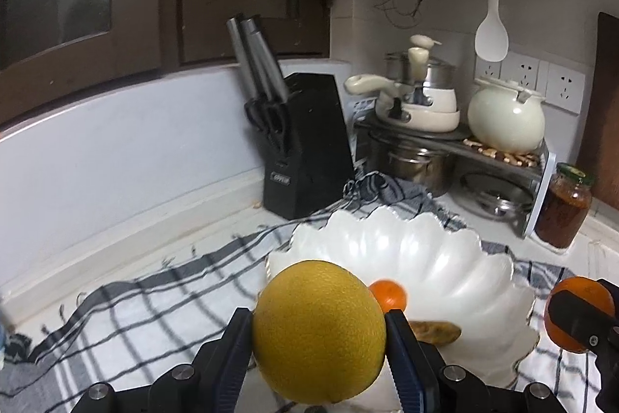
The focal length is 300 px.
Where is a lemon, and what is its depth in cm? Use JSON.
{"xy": [320, 335], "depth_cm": 9.7}
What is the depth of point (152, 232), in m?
0.419
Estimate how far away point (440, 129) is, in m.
0.512
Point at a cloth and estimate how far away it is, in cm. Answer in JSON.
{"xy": [143, 326], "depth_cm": 30.6}
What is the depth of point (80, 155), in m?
0.301
